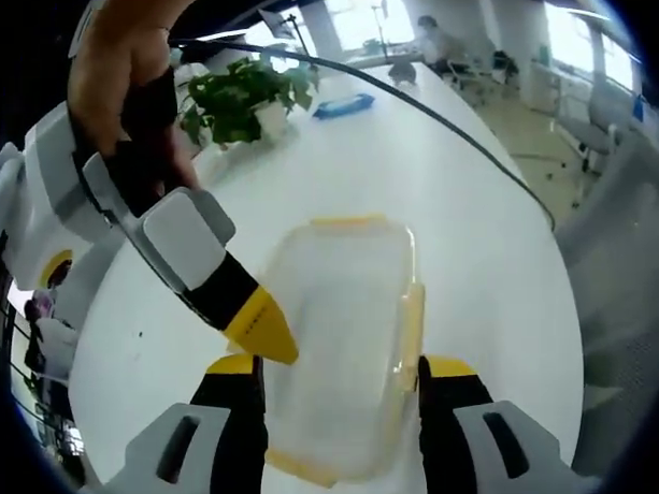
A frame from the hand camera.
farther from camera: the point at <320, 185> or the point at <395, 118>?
The point at <395, 118> is the more distant one.

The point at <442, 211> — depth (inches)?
Estimated at 9.5 in.

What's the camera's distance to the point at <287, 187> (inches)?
Looks like 15.1 in.

